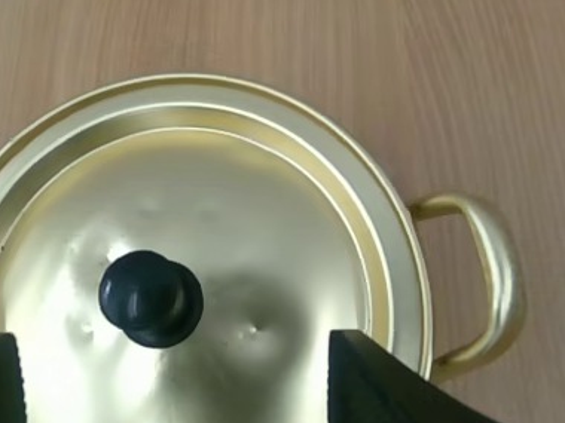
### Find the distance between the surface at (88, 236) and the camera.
19.2 centimeters.

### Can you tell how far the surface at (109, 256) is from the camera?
18.8 centimeters.

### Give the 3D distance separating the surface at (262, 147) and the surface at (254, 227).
3.0 centimeters.

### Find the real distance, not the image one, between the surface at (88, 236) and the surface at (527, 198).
18.5 centimeters.

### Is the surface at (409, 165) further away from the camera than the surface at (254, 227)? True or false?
True.

